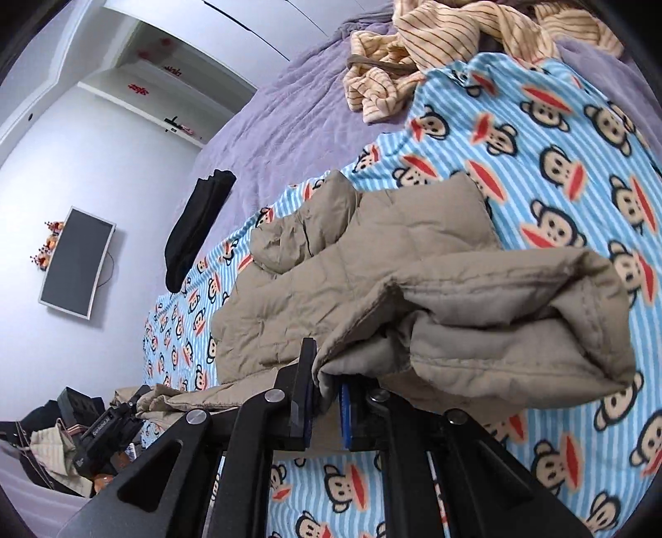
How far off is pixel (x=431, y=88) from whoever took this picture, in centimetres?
28.1

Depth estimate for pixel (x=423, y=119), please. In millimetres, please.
327

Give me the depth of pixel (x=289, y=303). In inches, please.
15.5

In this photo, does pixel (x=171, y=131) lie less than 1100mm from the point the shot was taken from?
no

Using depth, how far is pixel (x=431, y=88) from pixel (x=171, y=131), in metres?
2.322

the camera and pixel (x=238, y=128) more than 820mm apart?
yes

